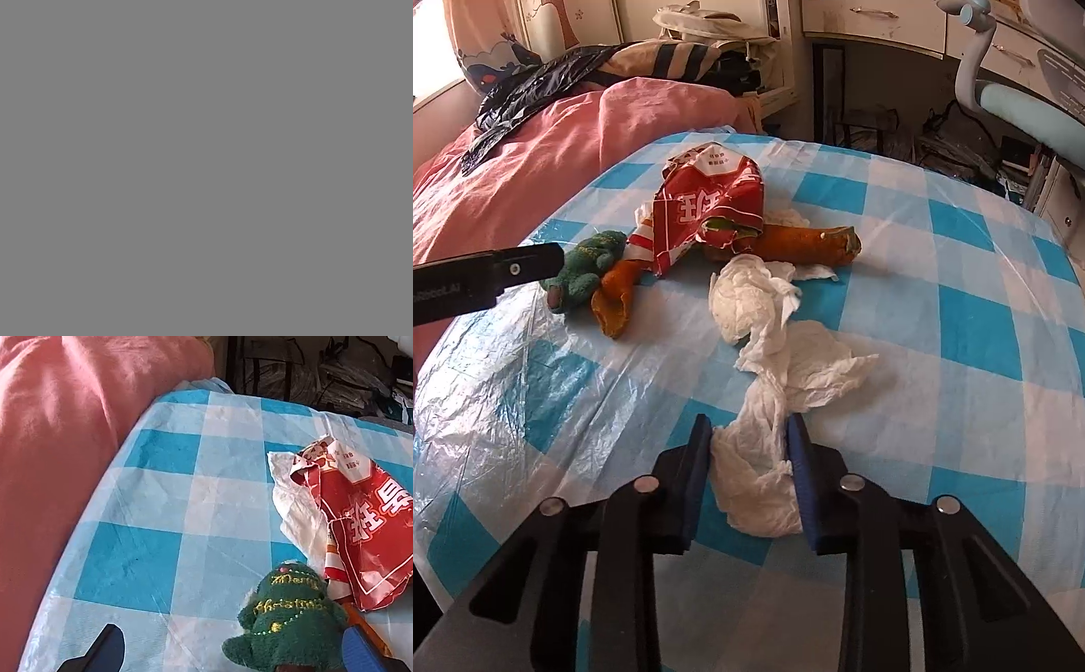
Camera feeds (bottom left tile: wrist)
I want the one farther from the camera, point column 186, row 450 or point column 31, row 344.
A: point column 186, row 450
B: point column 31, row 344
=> B
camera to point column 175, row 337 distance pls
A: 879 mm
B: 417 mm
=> B
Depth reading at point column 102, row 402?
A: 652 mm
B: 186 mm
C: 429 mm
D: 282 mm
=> D
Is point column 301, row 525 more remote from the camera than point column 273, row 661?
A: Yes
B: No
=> A
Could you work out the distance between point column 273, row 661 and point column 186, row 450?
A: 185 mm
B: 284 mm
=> A
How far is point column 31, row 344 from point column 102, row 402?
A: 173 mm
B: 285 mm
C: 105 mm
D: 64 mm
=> A
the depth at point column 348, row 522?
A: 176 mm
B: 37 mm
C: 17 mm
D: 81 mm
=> A
